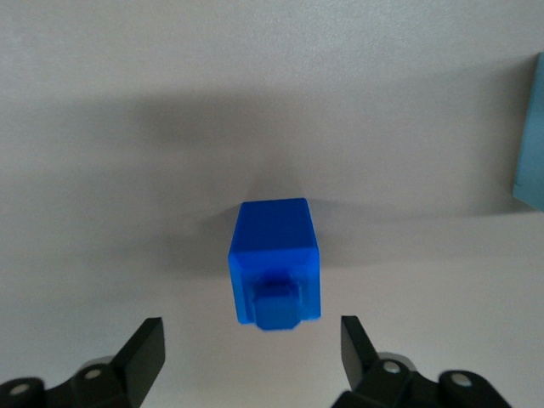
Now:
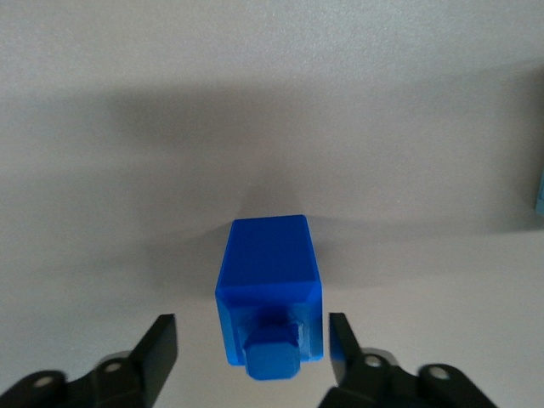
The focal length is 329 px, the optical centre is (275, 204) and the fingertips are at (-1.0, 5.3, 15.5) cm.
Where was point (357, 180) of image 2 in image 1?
[352, 167]
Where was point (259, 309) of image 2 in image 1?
[265, 272]
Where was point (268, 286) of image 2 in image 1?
[274, 251]
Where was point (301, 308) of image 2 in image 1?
[301, 270]
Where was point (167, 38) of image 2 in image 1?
[186, 41]
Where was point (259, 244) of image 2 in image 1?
[265, 221]
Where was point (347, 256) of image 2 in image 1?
[343, 235]
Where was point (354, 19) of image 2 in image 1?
[348, 24]
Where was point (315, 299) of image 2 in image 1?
[314, 262]
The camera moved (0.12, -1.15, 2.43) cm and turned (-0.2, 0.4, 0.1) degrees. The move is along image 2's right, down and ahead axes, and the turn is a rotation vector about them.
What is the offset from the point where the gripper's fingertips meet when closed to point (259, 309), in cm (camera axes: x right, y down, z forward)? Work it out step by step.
Match in image 1: (265, 272)
Lens distortion: small
With the camera's turn undone = (265, 272) rotated by (0.2, -0.4, -0.1) degrees = (263, 271)
Parallax in y = 271 - 309 = -38 px
Pixels from centre = 271 - 204 = 67 px
Depth = (focal length * move down - pixels from centre * move ahead) / parallax = (329 * (-1.15) - 67 * 2.43) / (-38) = (-378.35 - 162.81) / (-38) = -541.16 / (-38) = 14.2 cm
Right of the camera = (x - centre x) * depth / focal length = (259 - 275) * 14.2 / 329 = -0.7 cm
Down from the camera = (y - centre y) * depth / focal length = (309 - 204) * 14.2 / 329 = 4.5 cm
From the fingertips = (right, down, depth) - fingertips = (-0.7, 4.5, 14.2) - (-1.0, 5.3, 15.5) = (0.3, -0.8, -1.3) cm
Between the fingers? yes
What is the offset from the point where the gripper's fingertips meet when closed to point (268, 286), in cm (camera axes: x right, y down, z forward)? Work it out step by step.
Match in image 1: (274, 251)
Lens distortion: small
With the camera's turn undone = (274, 251) rotated by (0.2, -0.4, -0.1) degrees = (272, 250)
Parallax in y = 250 - 286 = -36 px
Pixels from centre = 250 - 204 = 46 px
Depth = (focal length * move down - pixels from centre * move ahead) / parallax = (329 * (-1.15) - 46 * 2.43) / (-36) = (-378.35 - 111.78) / (-36) = -490.13 / (-36) = 13.6 cm
Right of the camera = (x - centre x) * depth / focal length = (268 - 275) * 13.6 / 329 = -0.3 cm
Down from the camera = (y - centre y) * depth / focal length = (286 - 204) * 13.6 / 329 = 3.4 cm
From the fingertips = (right, down, depth) - fingertips = (-0.3, 3.4, 13.6) - (-1.0, 5.3, 15.5) = (0.7, -1.9, -1.9) cm
Between the fingers? no
